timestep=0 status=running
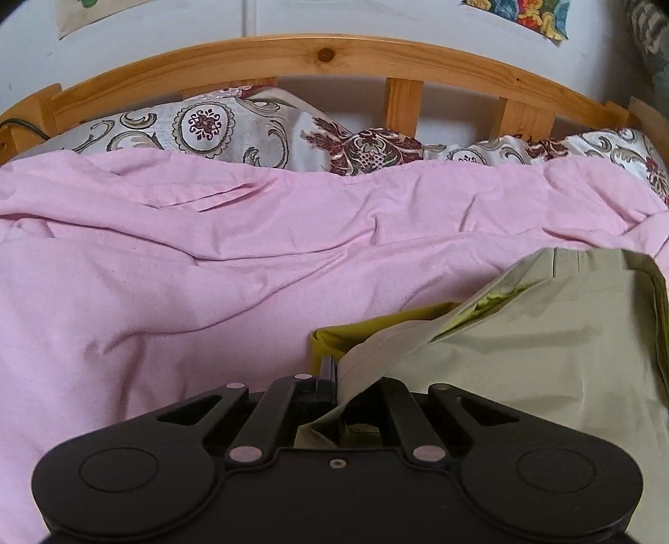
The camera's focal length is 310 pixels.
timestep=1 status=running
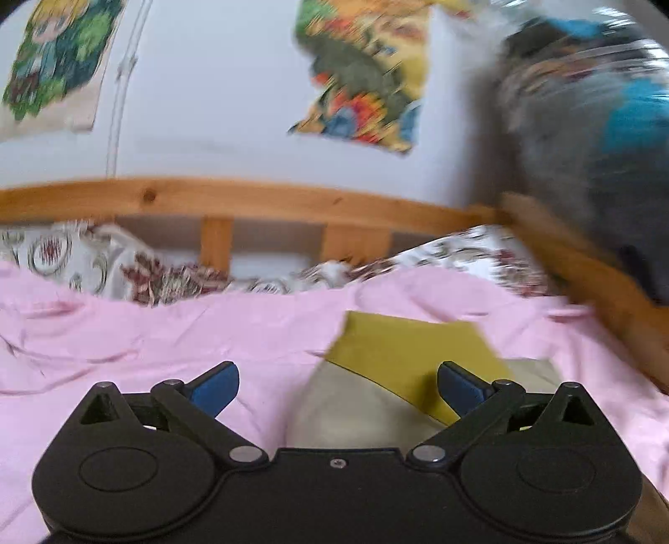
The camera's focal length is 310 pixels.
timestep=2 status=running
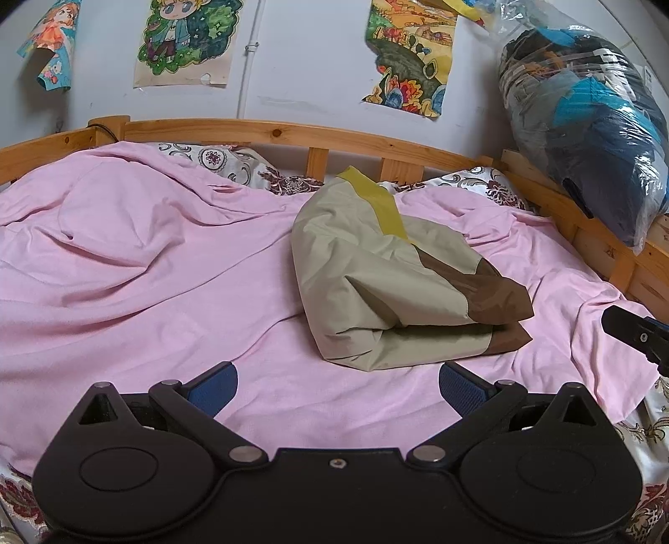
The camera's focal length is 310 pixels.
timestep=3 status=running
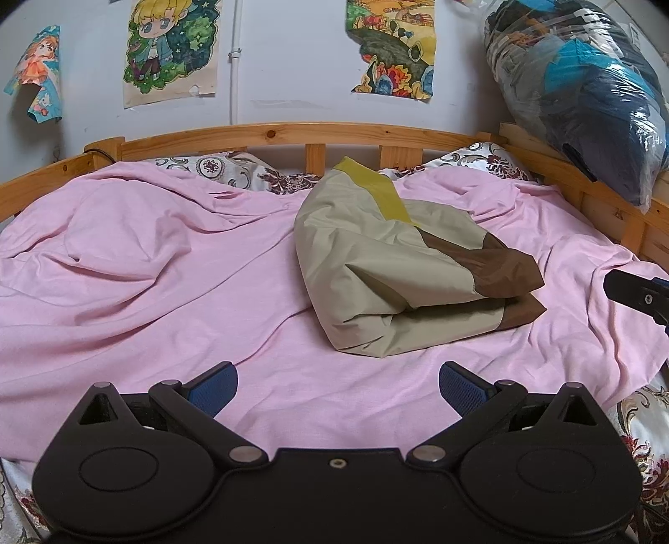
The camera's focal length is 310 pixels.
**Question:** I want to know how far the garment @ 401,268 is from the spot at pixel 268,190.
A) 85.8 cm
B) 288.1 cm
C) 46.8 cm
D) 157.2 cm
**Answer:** C

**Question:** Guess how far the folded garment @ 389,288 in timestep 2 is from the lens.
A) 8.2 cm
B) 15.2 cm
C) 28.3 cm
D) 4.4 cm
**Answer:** C

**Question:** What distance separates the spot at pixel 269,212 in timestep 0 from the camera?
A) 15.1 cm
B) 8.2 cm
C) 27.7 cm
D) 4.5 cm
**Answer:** C

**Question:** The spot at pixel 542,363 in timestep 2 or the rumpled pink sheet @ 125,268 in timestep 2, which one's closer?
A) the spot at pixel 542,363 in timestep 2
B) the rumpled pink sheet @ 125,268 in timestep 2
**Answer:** B

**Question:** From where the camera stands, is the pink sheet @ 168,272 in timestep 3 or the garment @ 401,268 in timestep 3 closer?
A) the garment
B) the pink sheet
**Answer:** A

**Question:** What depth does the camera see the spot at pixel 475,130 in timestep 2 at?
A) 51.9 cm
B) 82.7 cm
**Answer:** B

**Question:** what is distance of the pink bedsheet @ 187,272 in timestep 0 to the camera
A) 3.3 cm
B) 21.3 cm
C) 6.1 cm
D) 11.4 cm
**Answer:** B

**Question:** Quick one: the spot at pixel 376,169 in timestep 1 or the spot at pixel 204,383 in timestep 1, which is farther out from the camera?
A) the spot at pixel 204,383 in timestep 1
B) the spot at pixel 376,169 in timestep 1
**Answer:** B

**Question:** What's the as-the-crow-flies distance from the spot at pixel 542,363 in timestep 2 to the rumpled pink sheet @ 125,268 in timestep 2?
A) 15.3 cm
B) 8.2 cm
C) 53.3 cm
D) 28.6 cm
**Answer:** C

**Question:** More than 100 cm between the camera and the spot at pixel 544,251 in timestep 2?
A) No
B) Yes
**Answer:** A

